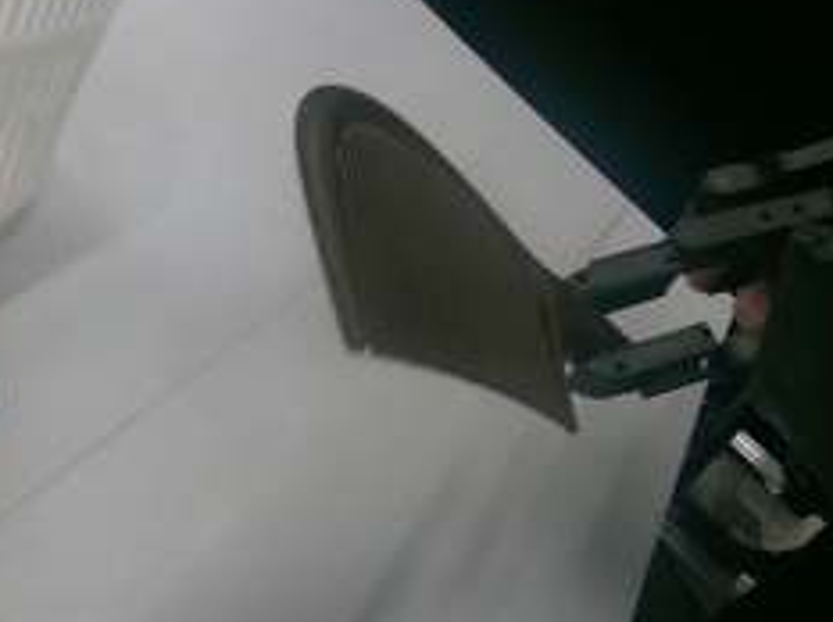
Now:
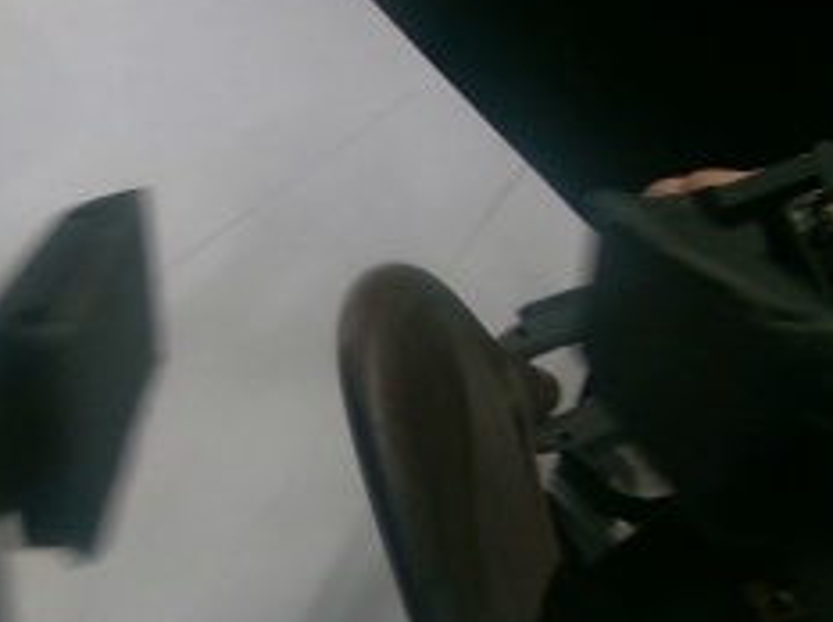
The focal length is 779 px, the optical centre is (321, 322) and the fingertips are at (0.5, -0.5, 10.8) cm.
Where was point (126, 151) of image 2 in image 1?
[236, 199]
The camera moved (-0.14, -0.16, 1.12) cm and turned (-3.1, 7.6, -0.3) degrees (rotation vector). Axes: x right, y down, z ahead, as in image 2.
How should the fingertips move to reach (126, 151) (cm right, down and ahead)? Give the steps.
In image 1: (236, 199)
Lens distortion: small
Without the rotation = (236, 199) rotated by (3.1, -7.6, 0.3) degrees = (129, 151)
Disparity in x = 129 - 126 = 3 px, too small to triangulate
Depth by eye ≈ 33.3 cm
Right of the camera = (x - centre x) × depth / focal length = (126 - 321) × 33.3 / 779 = -8.3 cm
Down from the camera = (y - centre y) × depth / focal length = (151 - 322) × 33.3 / 779 = -7.3 cm
Offset = (right, down, depth) - fingertips = (-8.3, -7.3, 33.3) - (0.5, -0.5, 10.8) = (-8.8, -6.8, 22.5) cm
Between the fingers? no
